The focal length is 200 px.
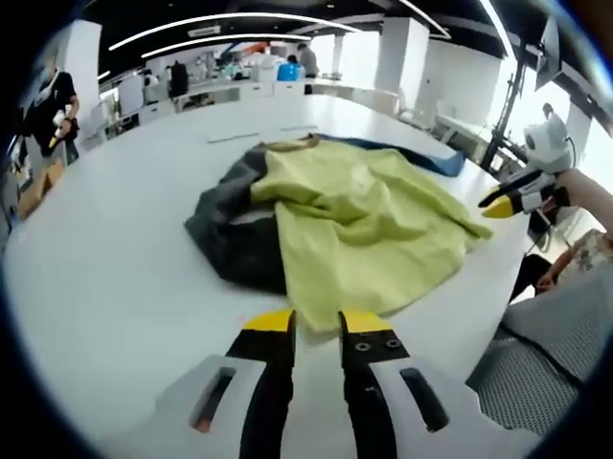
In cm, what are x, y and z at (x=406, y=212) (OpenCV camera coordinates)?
(12.3, -1.8, 25.5)

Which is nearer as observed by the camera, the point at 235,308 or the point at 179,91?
the point at 235,308

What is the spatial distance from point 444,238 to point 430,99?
187.86 inches

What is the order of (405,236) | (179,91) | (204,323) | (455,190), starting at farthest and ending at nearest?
(179,91) > (455,190) > (405,236) > (204,323)

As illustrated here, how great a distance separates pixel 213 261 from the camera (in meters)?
0.180

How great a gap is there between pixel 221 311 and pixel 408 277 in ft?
0.588

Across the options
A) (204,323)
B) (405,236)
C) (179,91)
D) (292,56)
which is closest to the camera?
(204,323)

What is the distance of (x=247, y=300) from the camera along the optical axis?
166 millimetres

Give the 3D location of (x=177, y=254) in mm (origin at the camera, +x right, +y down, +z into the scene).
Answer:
(-153, 32, 188)

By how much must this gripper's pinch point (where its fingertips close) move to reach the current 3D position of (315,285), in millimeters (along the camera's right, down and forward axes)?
(3, 0, 43)

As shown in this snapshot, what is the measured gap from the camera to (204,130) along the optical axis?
473 millimetres

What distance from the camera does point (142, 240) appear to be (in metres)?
0.191

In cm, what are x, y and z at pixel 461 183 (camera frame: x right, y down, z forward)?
(32.9, -9.7, 36.6)

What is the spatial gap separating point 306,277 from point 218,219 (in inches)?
4.44

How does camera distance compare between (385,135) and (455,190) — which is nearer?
(455,190)

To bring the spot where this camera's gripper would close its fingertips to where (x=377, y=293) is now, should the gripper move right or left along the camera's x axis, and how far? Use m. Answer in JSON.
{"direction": "right", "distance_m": 0.058}

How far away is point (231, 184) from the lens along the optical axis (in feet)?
0.804

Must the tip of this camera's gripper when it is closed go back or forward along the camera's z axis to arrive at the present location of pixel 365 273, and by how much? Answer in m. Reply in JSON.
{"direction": "forward", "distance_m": 0.058}

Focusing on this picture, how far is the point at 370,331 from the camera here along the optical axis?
0.085 metres

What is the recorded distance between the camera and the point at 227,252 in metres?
0.180

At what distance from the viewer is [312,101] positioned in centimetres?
81.4

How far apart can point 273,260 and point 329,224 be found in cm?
7.5

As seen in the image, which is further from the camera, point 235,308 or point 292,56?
point 292,56

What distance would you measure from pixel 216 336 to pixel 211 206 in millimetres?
136

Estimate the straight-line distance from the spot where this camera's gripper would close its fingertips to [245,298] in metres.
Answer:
0.075

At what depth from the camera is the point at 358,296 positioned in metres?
0.164

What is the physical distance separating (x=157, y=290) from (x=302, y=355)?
0.159 meters
